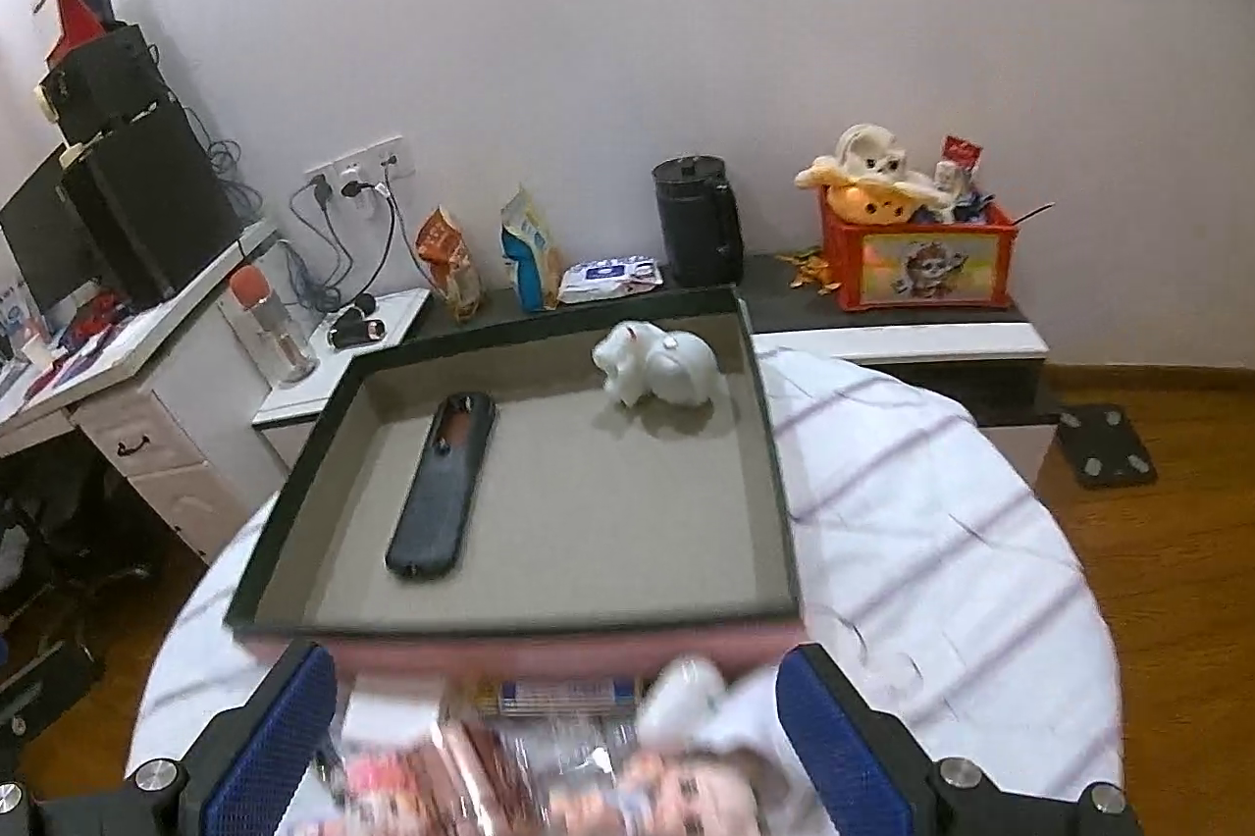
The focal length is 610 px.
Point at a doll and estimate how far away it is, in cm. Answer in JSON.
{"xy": [674, 818], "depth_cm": 17.7}
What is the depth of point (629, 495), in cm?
33.4
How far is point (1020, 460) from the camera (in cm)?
84.9
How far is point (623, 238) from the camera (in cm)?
111.7
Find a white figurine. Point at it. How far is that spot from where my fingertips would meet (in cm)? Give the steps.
Where the fingertips would meet: at (556, 655), depth ≈ 12.9 cm
White figurine: at (642, 357), depth ≈ 34.9 cm
Forward = object depth - fingertip depth = 34.9 - 12.9 = 22.0 cm
Right of the fingertips ≈ 5.2 cm
Down from the fingertips ≈ -11.4 cm
Distance = √(forward² + right² + down²) = √(22.0² + 5.2² + (-11.4)²) = 25.3 cm
